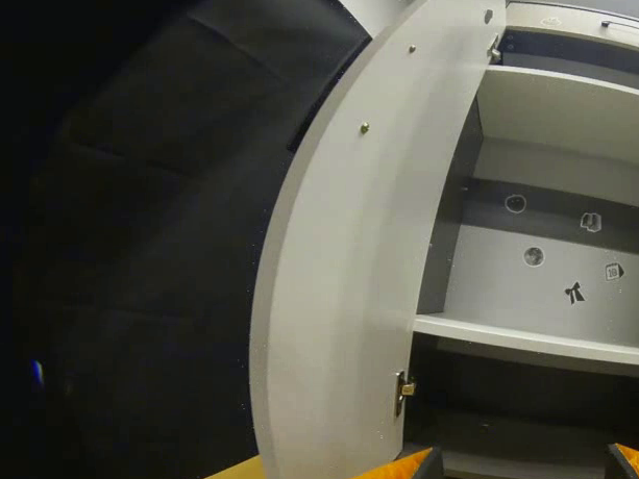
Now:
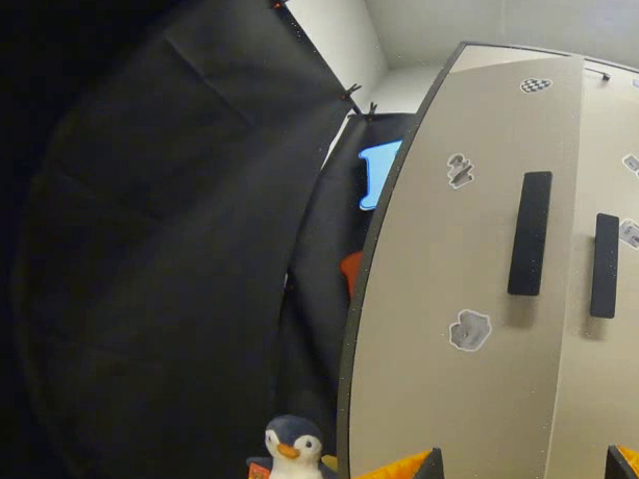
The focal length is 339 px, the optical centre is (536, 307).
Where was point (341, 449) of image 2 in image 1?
hidden
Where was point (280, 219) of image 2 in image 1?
hidden
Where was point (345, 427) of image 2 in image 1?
hidden
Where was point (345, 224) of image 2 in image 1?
hidden
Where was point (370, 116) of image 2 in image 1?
hidden
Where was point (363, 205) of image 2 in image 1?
hidden
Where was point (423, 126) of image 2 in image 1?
hidden
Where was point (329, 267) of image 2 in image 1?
hidden
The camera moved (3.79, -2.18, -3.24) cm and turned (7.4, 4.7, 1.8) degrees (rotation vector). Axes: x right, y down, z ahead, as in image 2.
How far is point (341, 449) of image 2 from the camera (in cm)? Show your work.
Match in image 1: hidden, so can't triangulate
Estimated depth: about 43.0 cm
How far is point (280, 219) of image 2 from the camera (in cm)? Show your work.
Match in image 1: hidden, so can't triangulate
Estimated depth: about 87.2 cm
